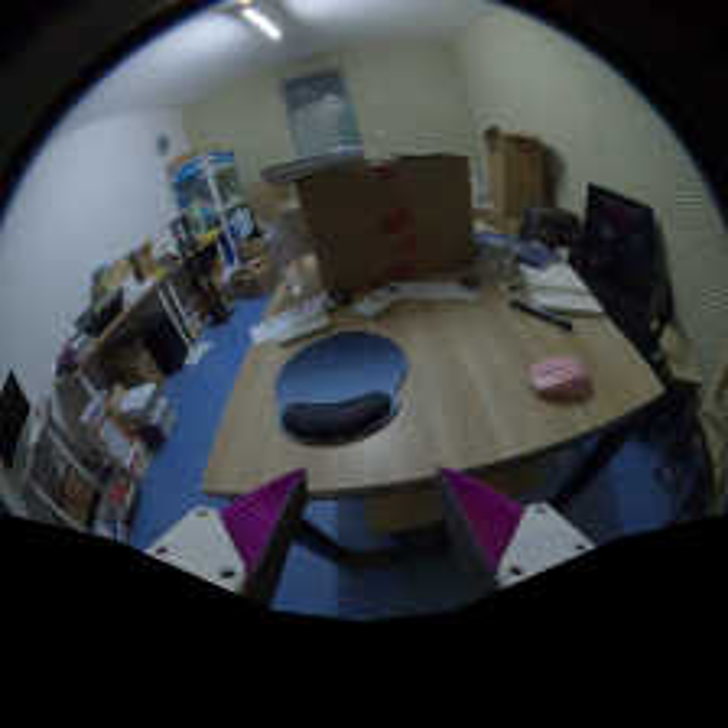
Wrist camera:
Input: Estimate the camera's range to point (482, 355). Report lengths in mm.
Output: 443 millimeters
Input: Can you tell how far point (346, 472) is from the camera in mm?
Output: 336 millimeters
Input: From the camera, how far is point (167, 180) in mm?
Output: 2283 millimeters
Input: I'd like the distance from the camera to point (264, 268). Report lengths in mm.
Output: 2703 millimeters
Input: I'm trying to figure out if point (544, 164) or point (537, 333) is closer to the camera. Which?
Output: point (537, 333)
